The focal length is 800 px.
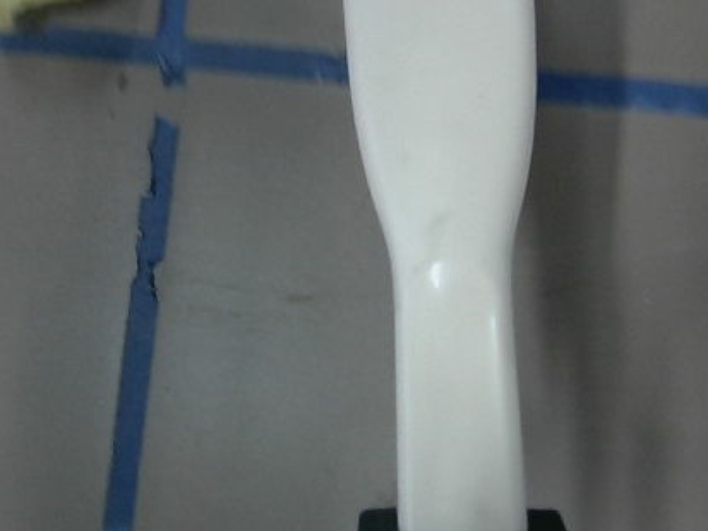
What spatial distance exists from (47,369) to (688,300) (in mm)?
206

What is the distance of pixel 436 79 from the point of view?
0.537 ft

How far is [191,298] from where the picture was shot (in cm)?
26.2

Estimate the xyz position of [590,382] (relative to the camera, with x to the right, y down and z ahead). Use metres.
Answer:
(0.073, 0.036, 0.242)

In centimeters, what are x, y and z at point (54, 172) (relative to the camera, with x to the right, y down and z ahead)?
(-9.9, -3.1, 27.0)

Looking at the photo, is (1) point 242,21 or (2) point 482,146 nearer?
(2) point 482,146

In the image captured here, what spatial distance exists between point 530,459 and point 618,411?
0.03 metres

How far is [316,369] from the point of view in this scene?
0.26 metres

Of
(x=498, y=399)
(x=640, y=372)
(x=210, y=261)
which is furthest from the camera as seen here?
(x=210, y=261)

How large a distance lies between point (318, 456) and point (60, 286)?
0.10m

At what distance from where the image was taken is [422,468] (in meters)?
0.15

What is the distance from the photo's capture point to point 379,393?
252mm

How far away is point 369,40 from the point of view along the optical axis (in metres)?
0.17

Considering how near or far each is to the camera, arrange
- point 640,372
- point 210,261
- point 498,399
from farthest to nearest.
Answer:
point 210,261 > point 640,372 > point 498,399

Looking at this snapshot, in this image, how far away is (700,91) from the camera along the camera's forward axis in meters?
0.24

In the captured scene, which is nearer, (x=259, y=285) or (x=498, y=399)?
(x=498, y=399)

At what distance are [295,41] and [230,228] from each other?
64mm

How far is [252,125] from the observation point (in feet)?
0.86

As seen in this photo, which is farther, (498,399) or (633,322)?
(633,322)

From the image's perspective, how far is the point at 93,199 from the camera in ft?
0.88

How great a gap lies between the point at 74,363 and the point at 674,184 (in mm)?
200

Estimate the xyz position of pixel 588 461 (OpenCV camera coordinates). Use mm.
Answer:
(72, 61, 241)

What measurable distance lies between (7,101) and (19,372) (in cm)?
9.0
